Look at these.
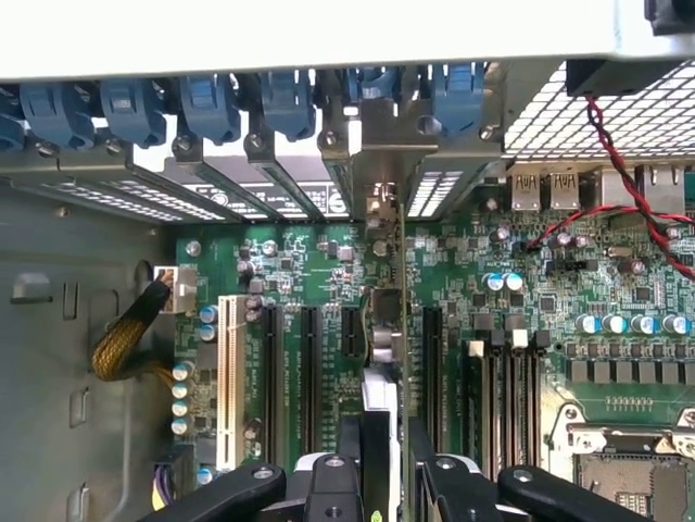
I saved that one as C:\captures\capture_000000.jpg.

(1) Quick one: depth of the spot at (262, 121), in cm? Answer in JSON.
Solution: {"answer_cm": 11.5}
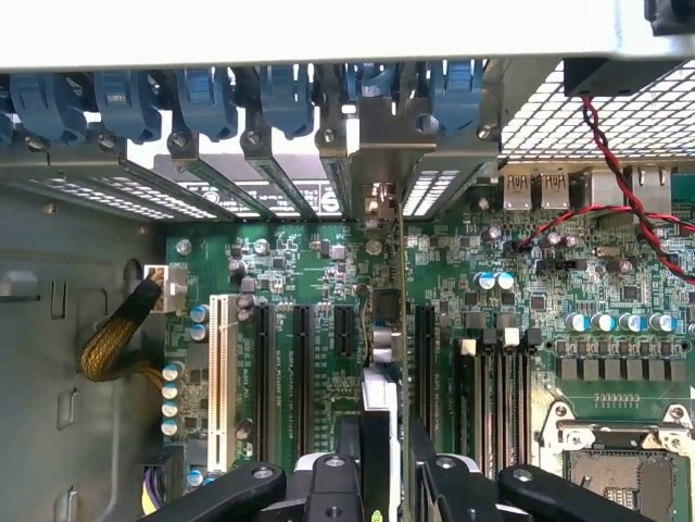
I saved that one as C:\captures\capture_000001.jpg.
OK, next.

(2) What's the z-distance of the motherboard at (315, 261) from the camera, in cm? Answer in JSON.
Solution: {"answer_cm": 22.3}
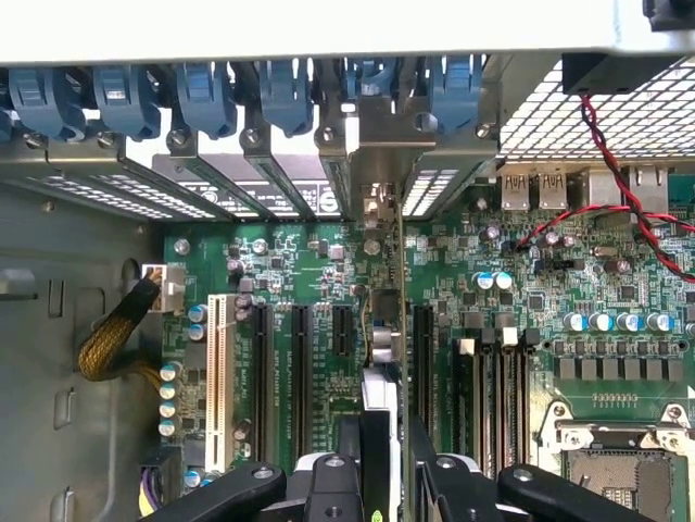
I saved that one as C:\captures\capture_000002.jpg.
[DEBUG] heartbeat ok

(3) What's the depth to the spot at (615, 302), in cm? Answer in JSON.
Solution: {"answer_cm": 21.4}
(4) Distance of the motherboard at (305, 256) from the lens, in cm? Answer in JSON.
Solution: {"answer_cm": 22.3}
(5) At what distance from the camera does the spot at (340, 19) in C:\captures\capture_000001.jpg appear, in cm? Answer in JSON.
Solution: {"answer_cm": 7.1}
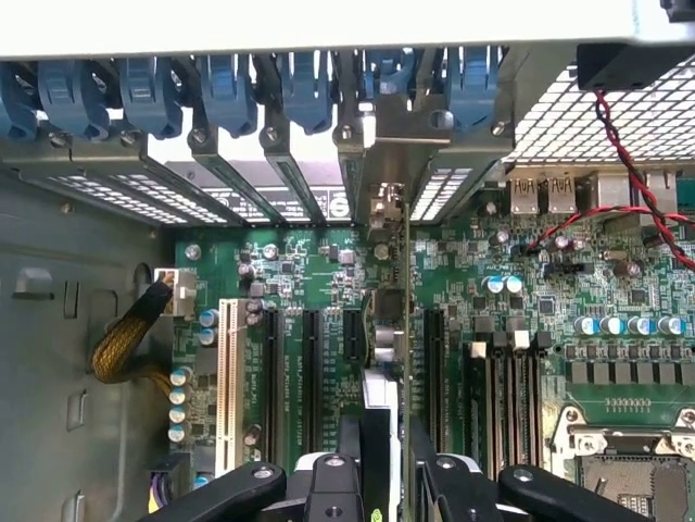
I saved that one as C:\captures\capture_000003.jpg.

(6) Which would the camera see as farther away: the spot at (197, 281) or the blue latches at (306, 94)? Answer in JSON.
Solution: {"answer": "spot at (197, 281)"}
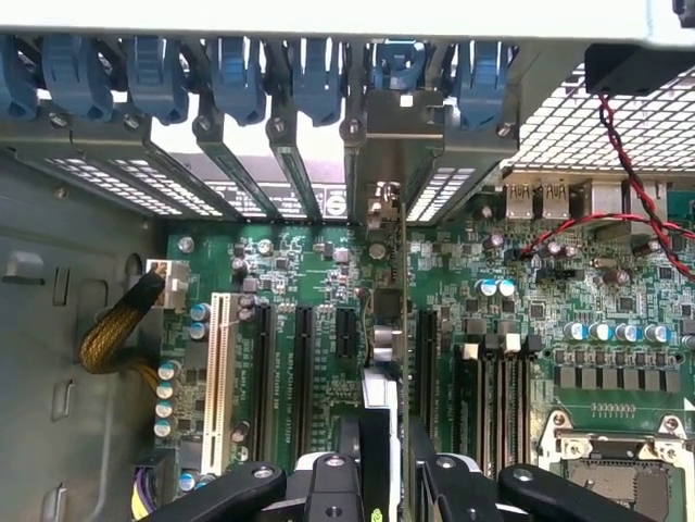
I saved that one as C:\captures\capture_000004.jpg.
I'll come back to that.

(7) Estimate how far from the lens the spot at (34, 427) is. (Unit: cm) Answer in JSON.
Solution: {"answer_cm": 14.5}
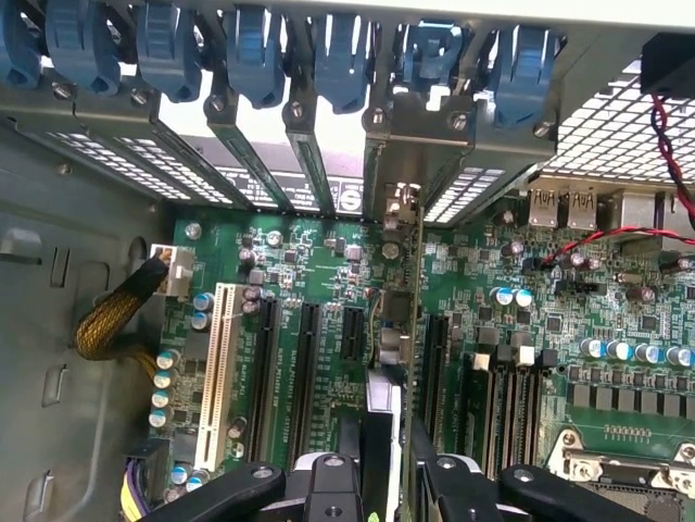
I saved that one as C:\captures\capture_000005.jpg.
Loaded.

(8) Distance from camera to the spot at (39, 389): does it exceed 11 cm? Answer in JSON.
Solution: {"answer": true}
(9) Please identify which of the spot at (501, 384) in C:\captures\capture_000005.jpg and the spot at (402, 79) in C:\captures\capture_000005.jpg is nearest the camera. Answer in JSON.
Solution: {"answer": "spot at (402, 79) in C:\\captures\\capture_000005.jpg"}
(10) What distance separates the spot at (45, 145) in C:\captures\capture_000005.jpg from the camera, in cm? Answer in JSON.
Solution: {"answer_cm": 13.1}
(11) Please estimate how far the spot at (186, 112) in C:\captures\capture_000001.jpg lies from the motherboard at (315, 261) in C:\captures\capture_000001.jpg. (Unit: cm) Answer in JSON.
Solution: {"answer_cm": 12.7}
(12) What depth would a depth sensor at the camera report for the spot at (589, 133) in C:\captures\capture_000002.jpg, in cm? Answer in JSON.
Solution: {"answer_cm": 15.3}
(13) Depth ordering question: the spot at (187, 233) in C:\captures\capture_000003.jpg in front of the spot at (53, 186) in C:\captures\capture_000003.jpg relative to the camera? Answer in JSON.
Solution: {"answer": false}
